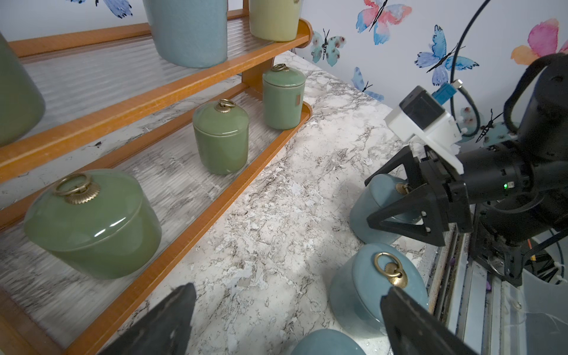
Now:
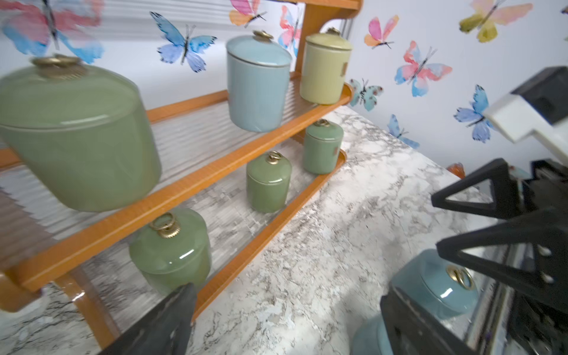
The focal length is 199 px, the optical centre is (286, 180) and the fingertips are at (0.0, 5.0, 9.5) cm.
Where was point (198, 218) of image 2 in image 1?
[130, 180]
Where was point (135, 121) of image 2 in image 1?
out of view
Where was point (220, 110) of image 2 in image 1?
[144, 46]
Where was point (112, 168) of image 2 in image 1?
out of view
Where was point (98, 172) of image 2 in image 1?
out of view
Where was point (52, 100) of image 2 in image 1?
out of view
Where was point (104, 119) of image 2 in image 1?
out of view
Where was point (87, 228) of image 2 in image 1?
out of view
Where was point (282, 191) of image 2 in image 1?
[241, 148]
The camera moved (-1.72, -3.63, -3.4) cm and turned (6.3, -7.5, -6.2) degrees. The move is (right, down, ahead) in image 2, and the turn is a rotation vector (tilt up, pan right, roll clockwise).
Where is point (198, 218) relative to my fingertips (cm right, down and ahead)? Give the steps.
Same point in image 1: (130, 180)
Lens distortion: small
Corrected for the turn = (130, 180) rotated by (-6.3, 7.5, 6.2) degrees = (168, 187)
Disparity in y = 187 - 218 = -31 px
Pixels from centre = 187 - 180 = 7 px
Depth = (focal length * move down - pixels from centre * move ahead) / disparity = (199 * (-3.63) - 7 * (-3.4)) / (-31) = (-722.37 - (-23.8)) / (-31) = -698.57 / (-31) = 22.5 cm
Right of the camera: about -9.9 cm
Down from the camera: about 4.0 cm
Offset = (right, down, depth) - fingertips = (-9.9, 4.0, 22.5) - (0.0, 5.0, 9.5) = (-9.9, -1.0, 13.0) cm
Between the fingers? no
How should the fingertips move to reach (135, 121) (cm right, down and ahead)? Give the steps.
Same point in image 1: out of view, so can't triangulate
Depth by eye: about 13.8 cm
Right of the camera: about -10.5 cm
Down from the camera: about -3.9 cm
Offset = (right, down, depth) - fingertips = (-10.5, -3.9, 13.8) - (0.0, 5.0, 9.5) = (-10.5, -8.9, 4.3) cm
Between the fingers? no
